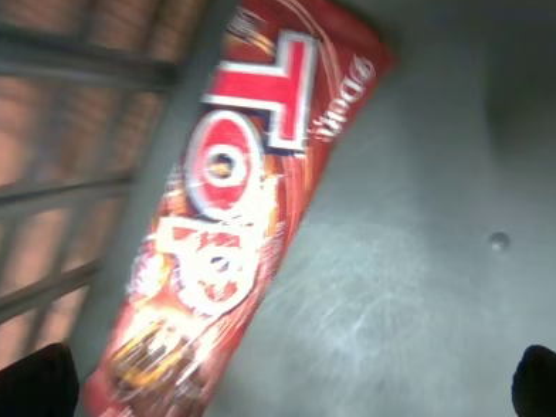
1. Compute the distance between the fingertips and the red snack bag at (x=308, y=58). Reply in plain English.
Something like 3.4 inches.
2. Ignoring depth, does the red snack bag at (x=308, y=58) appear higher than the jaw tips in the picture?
Yes.
